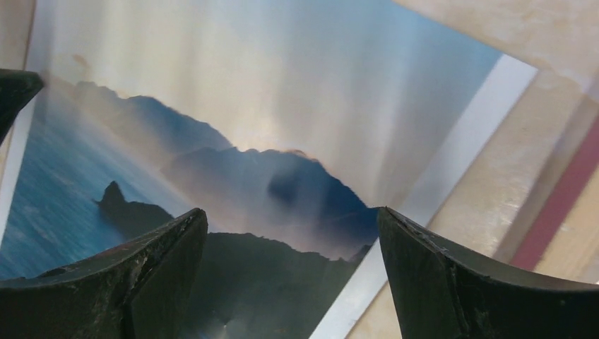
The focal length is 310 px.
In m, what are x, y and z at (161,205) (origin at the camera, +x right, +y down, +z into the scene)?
(-0.097, 0.023, 0.212)

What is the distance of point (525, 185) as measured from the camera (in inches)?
5.48

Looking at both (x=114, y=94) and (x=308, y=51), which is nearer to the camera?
(x=308, y=51)

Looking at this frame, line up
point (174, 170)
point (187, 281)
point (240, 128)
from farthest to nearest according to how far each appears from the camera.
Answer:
point (174, 170) → point (240, 128) → point (187, 281)

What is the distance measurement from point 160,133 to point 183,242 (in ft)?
0.370

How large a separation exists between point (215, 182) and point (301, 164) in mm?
59

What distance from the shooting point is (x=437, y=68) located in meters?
0.145

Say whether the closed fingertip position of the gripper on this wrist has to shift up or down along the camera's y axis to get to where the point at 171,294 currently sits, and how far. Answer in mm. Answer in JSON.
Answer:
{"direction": "down", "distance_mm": 23}

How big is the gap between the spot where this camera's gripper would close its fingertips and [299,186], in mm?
30

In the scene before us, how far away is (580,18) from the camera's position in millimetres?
125

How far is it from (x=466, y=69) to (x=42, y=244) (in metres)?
0.346

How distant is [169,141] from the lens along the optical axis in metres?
0.202

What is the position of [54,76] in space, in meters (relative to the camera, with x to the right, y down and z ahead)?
(-0.188, -0.072, 0.230)

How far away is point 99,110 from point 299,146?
0.510 feet

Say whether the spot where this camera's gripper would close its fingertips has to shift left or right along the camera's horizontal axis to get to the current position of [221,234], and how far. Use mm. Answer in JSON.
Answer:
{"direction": "left", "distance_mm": 47}

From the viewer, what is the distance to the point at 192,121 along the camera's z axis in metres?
0.194

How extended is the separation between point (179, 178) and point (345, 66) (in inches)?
5.04

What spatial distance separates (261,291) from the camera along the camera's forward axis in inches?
7.67

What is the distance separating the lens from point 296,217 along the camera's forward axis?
0.589ft

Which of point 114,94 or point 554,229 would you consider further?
point 114,94

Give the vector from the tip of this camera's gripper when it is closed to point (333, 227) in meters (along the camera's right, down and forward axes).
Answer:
(0.023, 0.011, 0.024)

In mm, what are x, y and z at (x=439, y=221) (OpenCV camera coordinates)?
(71, 25, 154)

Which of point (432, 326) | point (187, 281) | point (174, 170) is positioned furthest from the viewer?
point (174, 170)

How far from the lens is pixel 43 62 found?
0.232 m

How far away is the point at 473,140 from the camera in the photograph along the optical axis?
144mm

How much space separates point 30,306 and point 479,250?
0.549 ft

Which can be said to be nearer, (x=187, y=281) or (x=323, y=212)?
(x=187, y=281)
